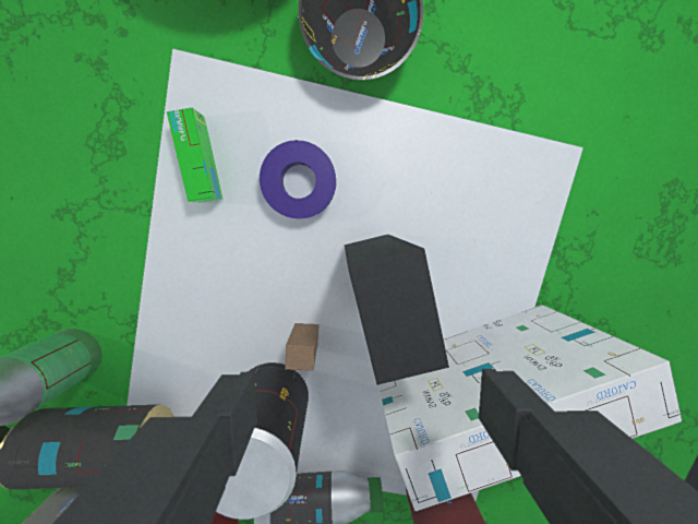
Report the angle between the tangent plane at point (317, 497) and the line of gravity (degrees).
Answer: 44°.
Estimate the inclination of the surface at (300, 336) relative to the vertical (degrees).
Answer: 0°.
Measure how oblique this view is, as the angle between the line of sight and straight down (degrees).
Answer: 9°.
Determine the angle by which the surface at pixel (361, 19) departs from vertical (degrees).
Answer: 90°.
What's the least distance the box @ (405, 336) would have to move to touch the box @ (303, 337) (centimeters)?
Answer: 4.4 centimetres.
